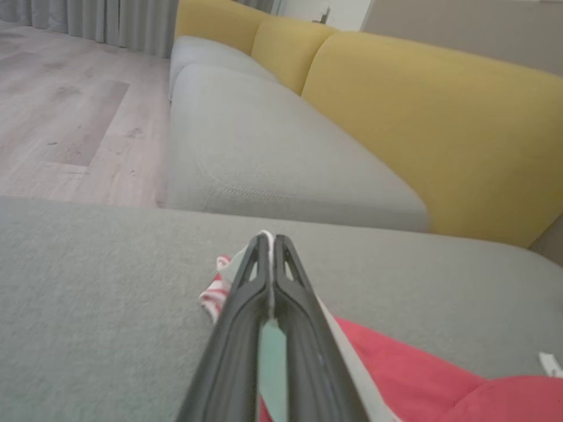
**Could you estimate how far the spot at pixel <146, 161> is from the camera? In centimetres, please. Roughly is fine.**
110 cm.

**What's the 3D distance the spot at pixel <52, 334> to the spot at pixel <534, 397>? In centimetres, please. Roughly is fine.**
33 cm.

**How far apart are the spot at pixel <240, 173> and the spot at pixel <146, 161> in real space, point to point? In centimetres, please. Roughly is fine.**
77 cm.

